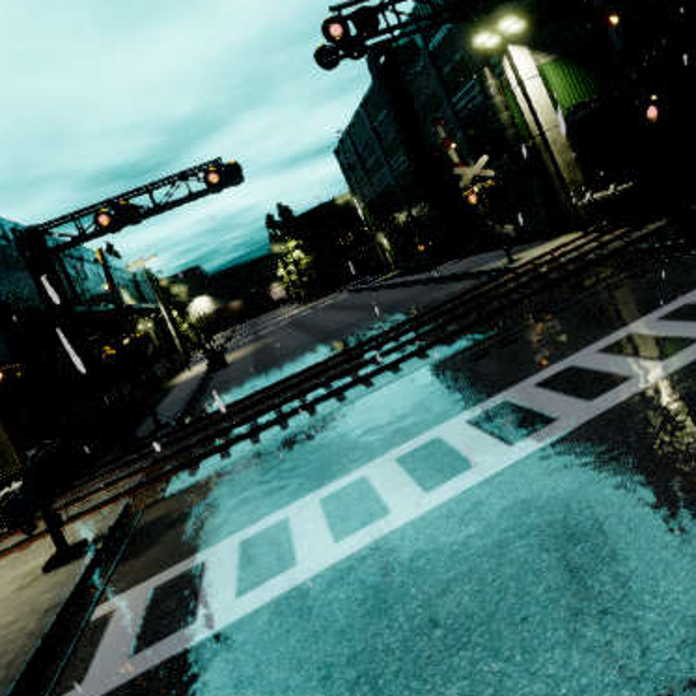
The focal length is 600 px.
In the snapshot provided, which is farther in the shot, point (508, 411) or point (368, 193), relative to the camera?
point (368, 193)

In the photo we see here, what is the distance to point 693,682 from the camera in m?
4.11

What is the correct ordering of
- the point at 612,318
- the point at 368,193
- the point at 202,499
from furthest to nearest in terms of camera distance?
the point at 368,193, the point at 202,499, the point at 612,318

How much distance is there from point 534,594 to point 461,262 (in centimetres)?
3480

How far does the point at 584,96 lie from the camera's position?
26114 mm

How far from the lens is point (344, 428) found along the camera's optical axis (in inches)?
545

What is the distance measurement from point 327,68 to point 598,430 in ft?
38.0

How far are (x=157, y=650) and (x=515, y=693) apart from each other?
4.95 meters

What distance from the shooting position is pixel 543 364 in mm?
11631

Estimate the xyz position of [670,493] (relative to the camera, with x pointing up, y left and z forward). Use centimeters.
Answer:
(-140, -322, 602)

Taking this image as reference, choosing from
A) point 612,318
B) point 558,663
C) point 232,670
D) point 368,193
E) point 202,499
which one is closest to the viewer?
point 558,663

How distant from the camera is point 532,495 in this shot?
23.8 ft

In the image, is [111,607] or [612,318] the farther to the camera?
[612,318]

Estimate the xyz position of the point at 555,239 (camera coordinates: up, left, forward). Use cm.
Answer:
(538, -1018, 2818)

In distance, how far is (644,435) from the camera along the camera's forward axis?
7.30 meters

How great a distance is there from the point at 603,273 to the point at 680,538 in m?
12.6

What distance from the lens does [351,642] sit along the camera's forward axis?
248 inches

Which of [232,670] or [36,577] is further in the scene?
[36,577]

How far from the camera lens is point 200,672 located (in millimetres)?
7102

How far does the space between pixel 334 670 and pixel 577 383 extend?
6.01 m

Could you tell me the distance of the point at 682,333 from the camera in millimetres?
9868

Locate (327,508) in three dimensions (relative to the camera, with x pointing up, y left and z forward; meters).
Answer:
(-2.41, 0.28, 9.82)

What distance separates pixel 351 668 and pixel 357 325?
26.8 meters
